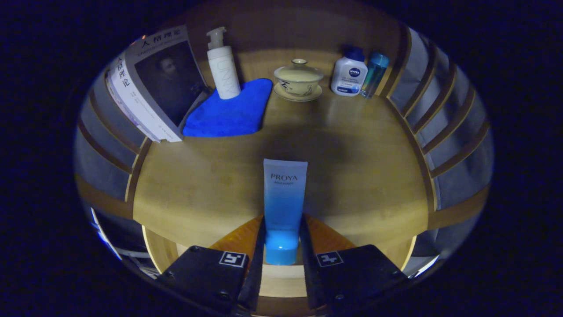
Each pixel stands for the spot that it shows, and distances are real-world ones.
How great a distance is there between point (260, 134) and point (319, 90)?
147mm

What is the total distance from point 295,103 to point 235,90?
0.117 m

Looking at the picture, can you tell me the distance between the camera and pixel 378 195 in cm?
14.9

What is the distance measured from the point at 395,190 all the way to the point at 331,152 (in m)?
0.116

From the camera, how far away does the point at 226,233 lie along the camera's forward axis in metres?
0.132

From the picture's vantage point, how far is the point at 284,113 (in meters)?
0.221

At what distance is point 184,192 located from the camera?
0.154 m

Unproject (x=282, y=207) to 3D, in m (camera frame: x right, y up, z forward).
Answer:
(-0.003, -0.046, 0.117)

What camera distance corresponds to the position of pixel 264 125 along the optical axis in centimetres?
20.7

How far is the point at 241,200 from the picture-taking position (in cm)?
15.2

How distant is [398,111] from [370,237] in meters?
0.277

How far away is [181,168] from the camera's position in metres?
0.172

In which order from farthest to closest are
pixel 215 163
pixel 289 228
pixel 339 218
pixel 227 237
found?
1. pixel 215 163
2. pixel 339 218
3. pixel 289 228
4. pixel 227 237

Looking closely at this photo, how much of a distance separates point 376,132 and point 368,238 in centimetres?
19.0

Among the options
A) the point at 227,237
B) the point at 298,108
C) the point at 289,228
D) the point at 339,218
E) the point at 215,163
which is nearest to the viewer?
the point at 227,237

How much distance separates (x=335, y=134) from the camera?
0.199 m

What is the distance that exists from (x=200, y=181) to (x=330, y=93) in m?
0.299

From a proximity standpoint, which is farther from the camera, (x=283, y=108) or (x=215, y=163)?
(x=283, y=108)

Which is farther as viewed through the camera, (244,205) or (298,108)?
(298,108)

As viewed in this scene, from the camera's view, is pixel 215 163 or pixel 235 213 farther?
pixel 215 163

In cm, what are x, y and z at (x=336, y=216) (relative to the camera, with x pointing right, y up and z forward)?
(5.8, -7.2, 14.1)

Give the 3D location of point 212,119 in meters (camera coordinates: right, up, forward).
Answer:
(-0.116, 0.075, 0.194)

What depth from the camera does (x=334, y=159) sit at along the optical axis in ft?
0.583
